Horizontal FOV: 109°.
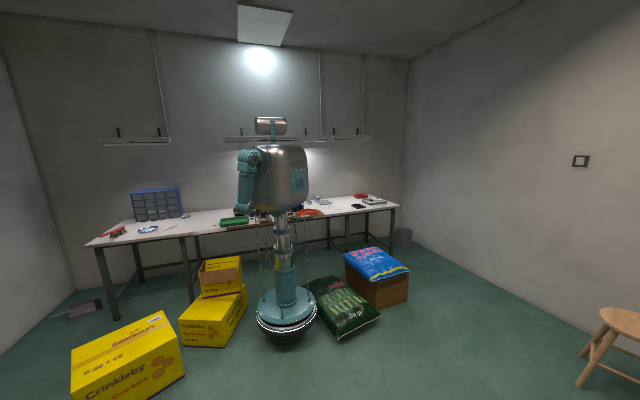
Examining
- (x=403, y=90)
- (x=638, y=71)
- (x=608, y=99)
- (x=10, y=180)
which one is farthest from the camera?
(x=403, y=90)

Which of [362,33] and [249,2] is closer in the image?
[249,2]

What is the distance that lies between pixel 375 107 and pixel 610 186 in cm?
234.8

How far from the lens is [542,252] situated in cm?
197.5

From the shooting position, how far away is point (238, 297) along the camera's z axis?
1.934 m

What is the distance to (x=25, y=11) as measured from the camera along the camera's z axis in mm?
1900

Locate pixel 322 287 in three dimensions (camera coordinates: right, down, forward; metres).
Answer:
(0.023, 0.812, 2.121)

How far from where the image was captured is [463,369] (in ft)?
4.925

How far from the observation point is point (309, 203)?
290.3 cm

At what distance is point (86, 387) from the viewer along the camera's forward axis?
1.145 m

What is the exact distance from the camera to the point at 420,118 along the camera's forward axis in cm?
312.0

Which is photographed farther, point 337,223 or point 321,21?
point 337,223

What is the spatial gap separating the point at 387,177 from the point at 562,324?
7.604 feet

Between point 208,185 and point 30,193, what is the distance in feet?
4.761

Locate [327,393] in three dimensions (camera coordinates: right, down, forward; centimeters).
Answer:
(4.5, 116.5, 137.7)

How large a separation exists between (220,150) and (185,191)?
0.614 m

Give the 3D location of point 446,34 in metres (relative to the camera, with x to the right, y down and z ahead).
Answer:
(1.379, -1.804, 2.493)

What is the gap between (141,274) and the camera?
8.330 feet

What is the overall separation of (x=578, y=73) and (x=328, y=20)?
2.020 meters

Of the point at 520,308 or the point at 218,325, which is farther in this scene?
the point at 520,308

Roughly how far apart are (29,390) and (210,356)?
3.490ft

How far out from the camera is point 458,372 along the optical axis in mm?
1483

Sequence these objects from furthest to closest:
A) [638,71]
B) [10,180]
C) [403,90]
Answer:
1. [403,90]
2. [10,180]
3. [638,71]
